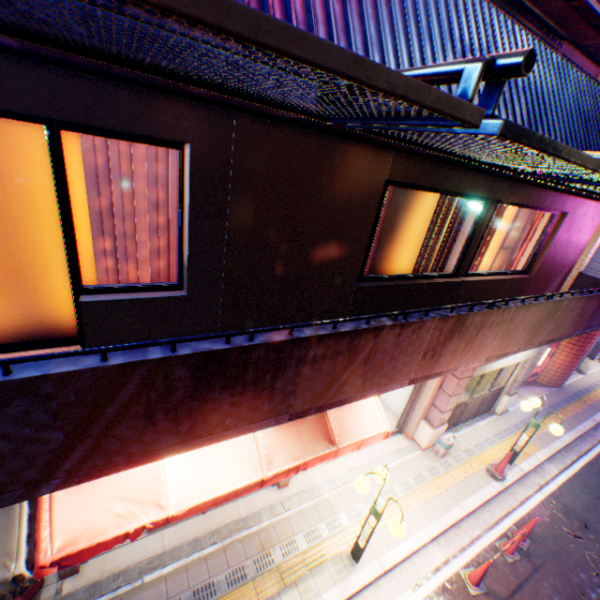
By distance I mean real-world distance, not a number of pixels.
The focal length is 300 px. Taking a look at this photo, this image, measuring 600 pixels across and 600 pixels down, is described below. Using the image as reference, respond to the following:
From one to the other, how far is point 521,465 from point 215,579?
8809 millimetres

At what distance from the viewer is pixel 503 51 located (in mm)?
3396

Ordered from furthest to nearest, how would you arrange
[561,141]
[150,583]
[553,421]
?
1. [553,421]
2. [150,583]
3. [561,141]

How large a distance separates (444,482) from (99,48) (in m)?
10.0

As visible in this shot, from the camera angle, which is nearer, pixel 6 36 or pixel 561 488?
pixel 6 36

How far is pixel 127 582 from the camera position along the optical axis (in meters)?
5.11

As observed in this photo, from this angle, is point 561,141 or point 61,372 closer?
point 61,372

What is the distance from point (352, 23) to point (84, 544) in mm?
5635

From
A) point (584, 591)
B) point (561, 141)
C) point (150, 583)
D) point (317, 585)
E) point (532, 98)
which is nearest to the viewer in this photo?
point (532, 98)

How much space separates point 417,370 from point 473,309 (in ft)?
4.03

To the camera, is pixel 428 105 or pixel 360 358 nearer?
pixel 428 105

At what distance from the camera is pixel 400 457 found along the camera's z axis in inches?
329

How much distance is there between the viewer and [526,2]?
5.93 meters

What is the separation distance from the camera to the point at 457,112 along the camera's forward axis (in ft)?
3.77

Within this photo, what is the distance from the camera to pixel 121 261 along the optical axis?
11.1ft

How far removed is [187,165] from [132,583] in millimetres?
6762

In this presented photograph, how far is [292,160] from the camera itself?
3.45 meters

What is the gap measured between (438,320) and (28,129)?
4.80 m

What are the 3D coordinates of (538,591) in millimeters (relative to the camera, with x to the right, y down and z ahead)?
(4989, 6087, 6273)

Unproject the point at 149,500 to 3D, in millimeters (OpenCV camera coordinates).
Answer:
(-1908, 2538, 3805)

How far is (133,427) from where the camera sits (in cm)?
250

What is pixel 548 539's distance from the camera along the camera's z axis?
728cm

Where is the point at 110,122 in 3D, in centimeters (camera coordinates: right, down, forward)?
(-162, -151, 256)
